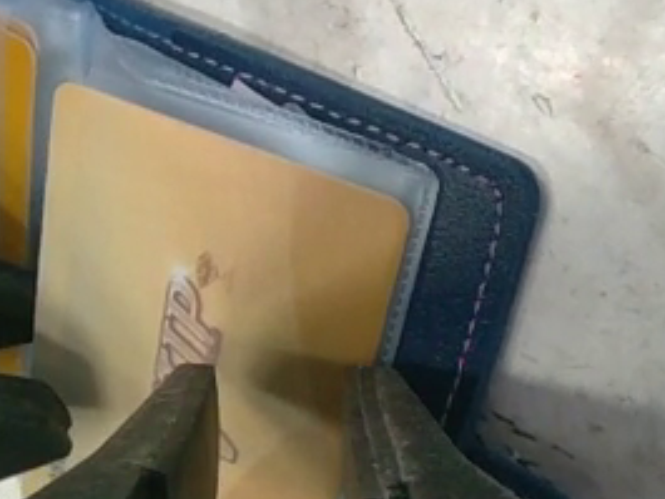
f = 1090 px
If you stretched a string from point (508, 149) straight to point (560, 322), how long would it be? Reply in plain English.
Taking depth into account, point (508, 149) and point (560, 322) are 22 millimeters apart.
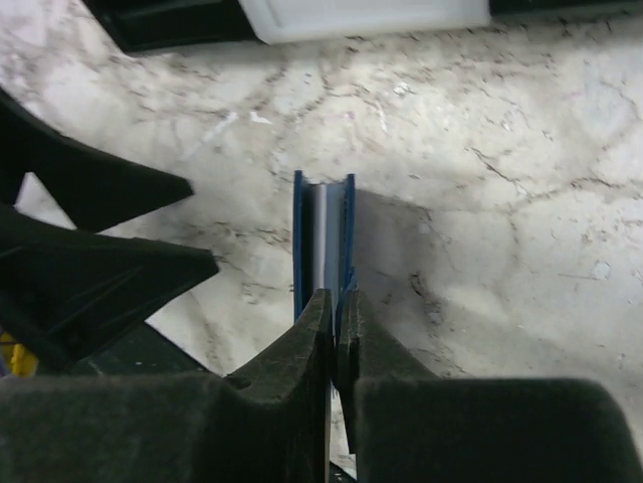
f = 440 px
If you stretched a string from point (399, 67) straight to point (106, 283), how long would it be? Reply in plain English.
Taking depth into account, point (399, 67) and point (106, 283) are 179 millimeters apart.
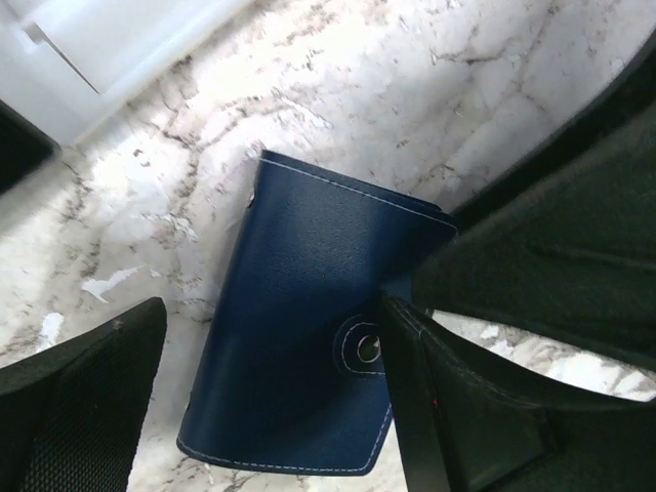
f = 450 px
If you stretched a string from point (193, 113) straight to point (330, 198), how long would it be? Reply in plain English.
Taking depth into account, point (193, 113) and point (330, 198) are 52 millimeters apart.
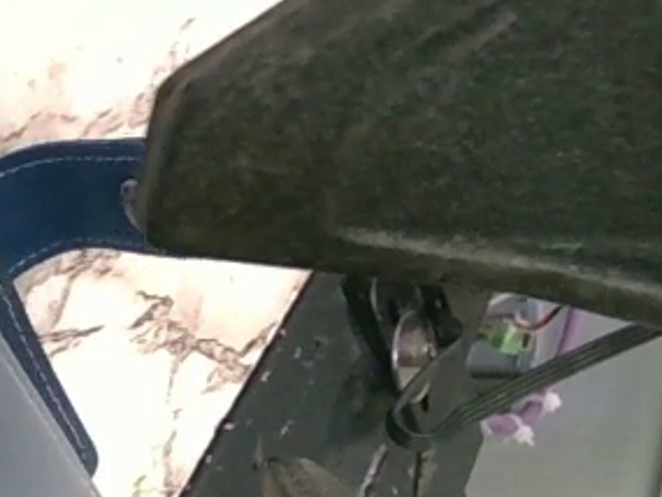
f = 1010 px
If you stretched a string from point (409, 382) straight to point (632, 275), how long would it be? Reply in plain English.
Taking depth into account, point (409, 382) and point (632, 275) are 252 millimeters apart.
